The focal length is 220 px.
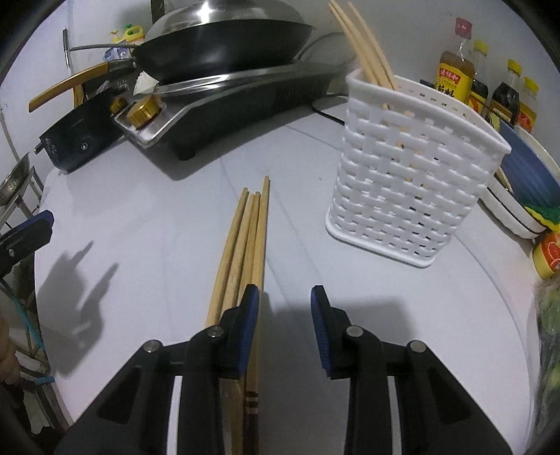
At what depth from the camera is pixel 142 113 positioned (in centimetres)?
16.5

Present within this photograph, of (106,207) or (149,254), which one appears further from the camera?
(106,207)

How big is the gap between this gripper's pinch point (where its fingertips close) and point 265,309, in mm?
18

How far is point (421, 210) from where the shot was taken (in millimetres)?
112

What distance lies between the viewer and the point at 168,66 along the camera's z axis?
0.20 m

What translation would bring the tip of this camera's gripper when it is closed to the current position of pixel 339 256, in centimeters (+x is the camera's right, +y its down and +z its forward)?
(4.1, -2.0, 2.8)

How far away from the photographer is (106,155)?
30.1cm

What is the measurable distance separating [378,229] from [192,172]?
0.20 meters

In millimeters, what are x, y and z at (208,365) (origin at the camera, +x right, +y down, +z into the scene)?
(-26, 45, 60)

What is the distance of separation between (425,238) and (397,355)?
0.09 meters

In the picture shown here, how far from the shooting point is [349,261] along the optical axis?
0.15 meters

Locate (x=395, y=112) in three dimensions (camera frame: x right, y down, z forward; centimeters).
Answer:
(5.3, -5.8, 8.0)

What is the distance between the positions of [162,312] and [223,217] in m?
0.10

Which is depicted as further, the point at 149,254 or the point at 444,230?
the point at 149,254

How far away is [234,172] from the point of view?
0.22m

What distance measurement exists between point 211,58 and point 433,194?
29.0cm

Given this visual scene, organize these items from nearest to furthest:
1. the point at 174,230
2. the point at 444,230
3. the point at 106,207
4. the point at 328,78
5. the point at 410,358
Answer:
the point at 410,358 < the point at 444,230 < the point at 174,230 < the point at 106,207 < the point at 328,78

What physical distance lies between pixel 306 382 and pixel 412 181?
0.426 ft

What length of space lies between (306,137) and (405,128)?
210 mm

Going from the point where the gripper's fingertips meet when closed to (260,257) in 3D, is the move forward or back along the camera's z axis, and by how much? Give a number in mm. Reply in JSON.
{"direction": "forward", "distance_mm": 23}

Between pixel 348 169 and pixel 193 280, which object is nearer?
pixel 348 169

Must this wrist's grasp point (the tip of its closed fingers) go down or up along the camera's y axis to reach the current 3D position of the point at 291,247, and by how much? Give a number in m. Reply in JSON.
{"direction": "up", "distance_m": 0.026}

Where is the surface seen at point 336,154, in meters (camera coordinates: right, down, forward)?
(0.066, -0.098, 0.246)

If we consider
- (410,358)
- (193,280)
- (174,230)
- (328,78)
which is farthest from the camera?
(328,78)

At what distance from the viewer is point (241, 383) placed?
0.10m

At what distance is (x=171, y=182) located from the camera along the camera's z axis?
0.22 metres

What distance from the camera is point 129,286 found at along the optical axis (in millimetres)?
139
